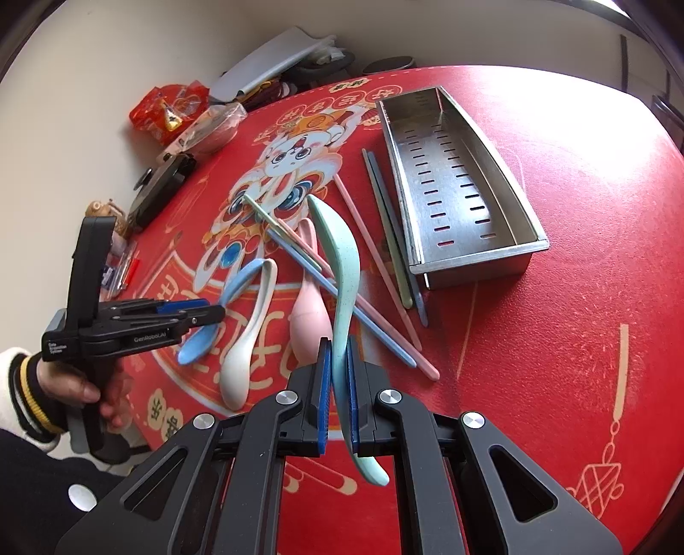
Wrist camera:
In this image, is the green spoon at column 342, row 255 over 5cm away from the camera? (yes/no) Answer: Yes.
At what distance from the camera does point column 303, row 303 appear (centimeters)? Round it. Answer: Close to 21cm.
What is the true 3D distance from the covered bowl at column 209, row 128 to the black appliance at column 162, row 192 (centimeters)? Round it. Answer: Roughly 21cm in a straight line.
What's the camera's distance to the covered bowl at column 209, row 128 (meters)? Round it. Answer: Roughly 0.55m.
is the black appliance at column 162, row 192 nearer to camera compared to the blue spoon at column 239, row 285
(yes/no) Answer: No.
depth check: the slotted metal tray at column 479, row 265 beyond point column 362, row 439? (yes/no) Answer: Yes.
